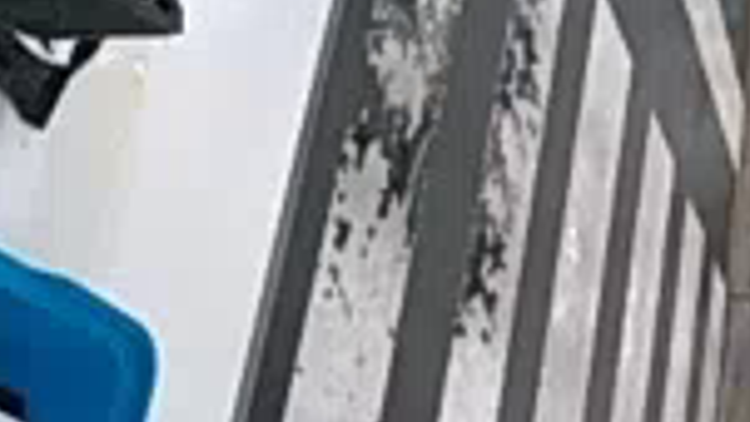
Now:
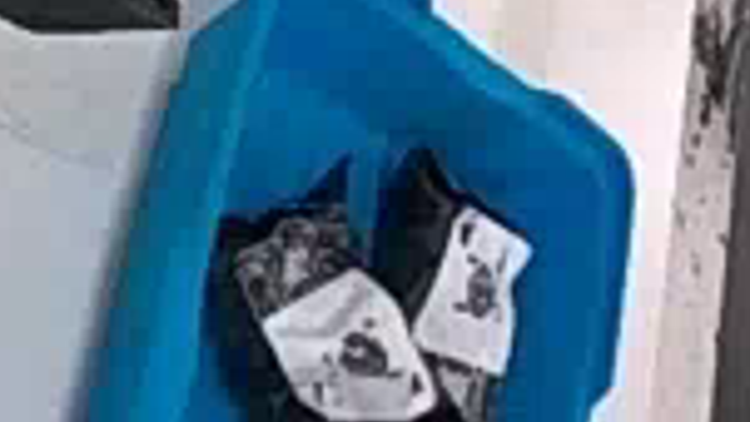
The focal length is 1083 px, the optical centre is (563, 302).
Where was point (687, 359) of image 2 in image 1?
out of view
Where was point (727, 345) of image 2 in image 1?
out of view
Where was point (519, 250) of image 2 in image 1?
out of view
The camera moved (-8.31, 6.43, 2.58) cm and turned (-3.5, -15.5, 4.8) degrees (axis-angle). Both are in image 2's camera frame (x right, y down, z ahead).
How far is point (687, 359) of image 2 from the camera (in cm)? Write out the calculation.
Match in image 1: out of view, so can't triangulate
Depth ≈ 241.0 cm
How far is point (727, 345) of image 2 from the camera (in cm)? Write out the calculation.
Match in image 1: out of view, so can't triangulate
Depth ≈ 257.8 cm
